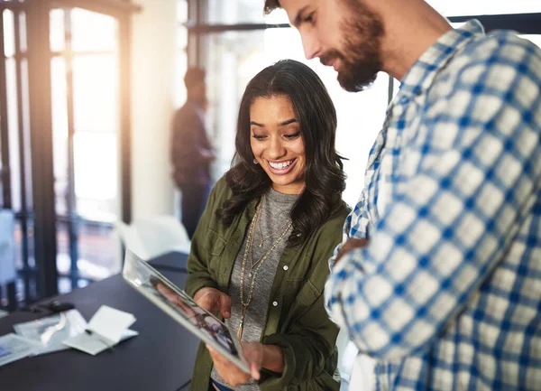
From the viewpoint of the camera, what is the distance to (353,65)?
2.82 feet

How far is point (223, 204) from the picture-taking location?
1.51 metres

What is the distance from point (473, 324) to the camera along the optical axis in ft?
2.31

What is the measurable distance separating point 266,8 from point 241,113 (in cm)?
40

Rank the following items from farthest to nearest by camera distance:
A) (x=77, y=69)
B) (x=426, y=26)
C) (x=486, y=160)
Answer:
1. (x=77, y=69)
2. (x=426, y=26)
3. (x=486, y=160)

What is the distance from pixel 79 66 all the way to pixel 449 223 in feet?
13.3

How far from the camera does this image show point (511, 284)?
69cm

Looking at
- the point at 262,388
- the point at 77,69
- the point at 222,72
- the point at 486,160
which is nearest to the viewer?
the point at 486,160

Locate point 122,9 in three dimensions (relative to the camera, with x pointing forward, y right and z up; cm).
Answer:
(422, -134, 167)

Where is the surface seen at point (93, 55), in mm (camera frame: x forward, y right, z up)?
(4172, -1579, 1245)

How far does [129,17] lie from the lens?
14.4 ft

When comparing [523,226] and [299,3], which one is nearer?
[523,226]

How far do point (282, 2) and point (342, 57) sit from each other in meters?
0.20

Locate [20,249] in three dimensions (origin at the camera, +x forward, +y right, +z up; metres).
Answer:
(3.99, -2.13, -0.46)

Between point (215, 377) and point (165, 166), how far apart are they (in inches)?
142

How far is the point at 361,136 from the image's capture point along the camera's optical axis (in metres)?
3.87

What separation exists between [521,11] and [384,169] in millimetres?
3301

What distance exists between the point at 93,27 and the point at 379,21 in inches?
155

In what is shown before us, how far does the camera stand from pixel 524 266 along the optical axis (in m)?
0.69

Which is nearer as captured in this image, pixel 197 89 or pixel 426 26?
pixel 426 26

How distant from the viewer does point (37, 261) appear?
3.81 metres

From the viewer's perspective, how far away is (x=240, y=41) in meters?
4.61

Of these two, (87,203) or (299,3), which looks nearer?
(299,3)
